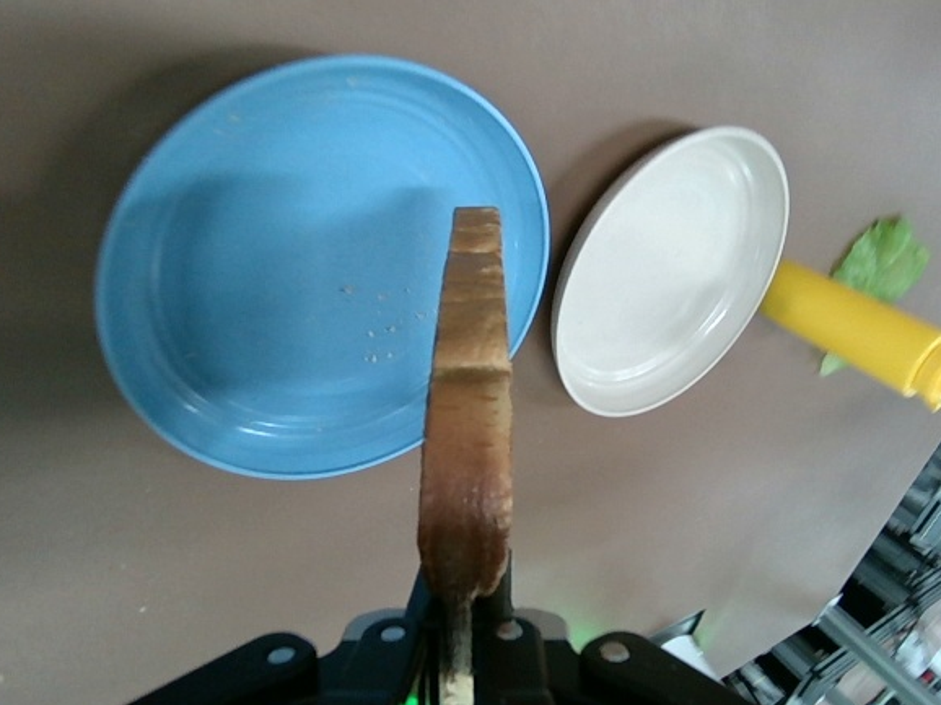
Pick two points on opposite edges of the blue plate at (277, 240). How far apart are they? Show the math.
Physical span ~ 19.2 cm
Edges: (153, 427), (484, 101)
Span in the image = sqrt((484 - 153)**2 + (427 - 101)**2) = 465 px
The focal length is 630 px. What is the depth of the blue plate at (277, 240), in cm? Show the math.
Distance from the camera = focal length * physical span / span in the image = 630 * 19.2 / 465 = 26.0 cm
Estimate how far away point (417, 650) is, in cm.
11.3
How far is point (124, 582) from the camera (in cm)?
31.3
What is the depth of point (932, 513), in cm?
170.2
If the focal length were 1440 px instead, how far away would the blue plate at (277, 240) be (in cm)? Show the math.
Distance from the camera = focal length * physical span / span in the image = 1440 * 19.2 / 465 = 59.5 cm
